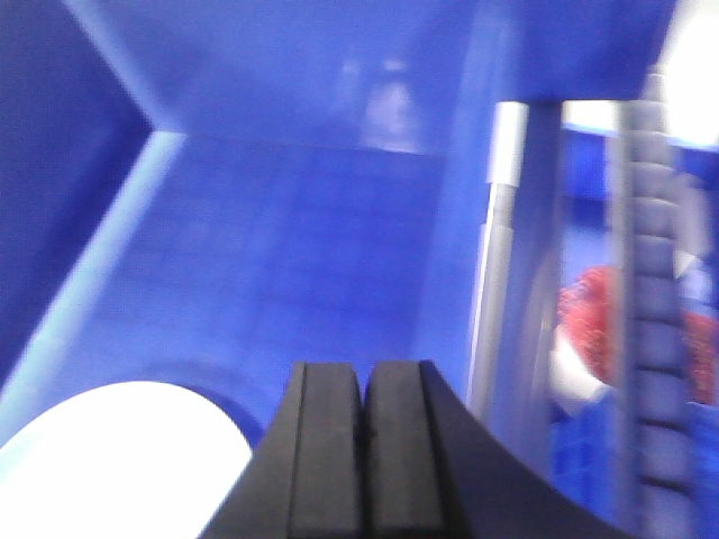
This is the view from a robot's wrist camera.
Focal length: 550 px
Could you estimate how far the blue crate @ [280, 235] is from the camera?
46 cm

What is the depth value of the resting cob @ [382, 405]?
I can't find the resting cob in this picture.

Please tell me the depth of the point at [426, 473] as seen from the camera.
8 cm

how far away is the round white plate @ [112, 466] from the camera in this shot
35 cm

